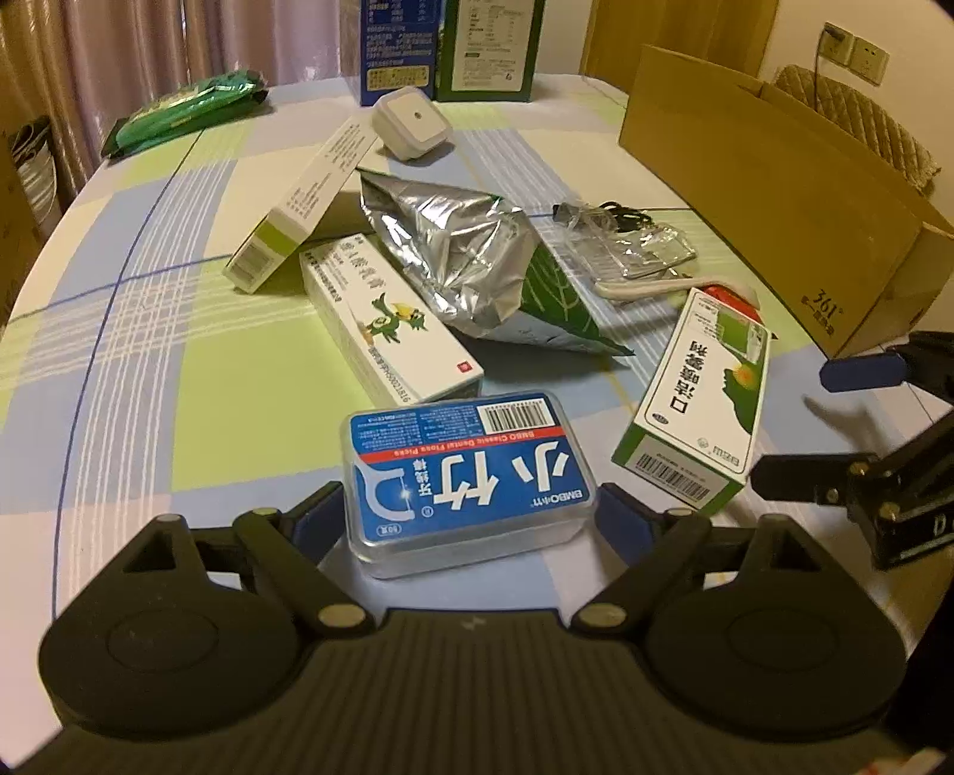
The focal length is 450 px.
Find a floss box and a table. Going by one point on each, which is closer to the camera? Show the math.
Floss box: pixel (468, 477), depth: about 13.8 cm
Table: pixel (149, 388), depth: about 19.1 cm
Comparison: 13.8 < 19.1
Answer: floss box
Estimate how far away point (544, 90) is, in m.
0.551
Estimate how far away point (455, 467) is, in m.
0.140
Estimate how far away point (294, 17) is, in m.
0.925
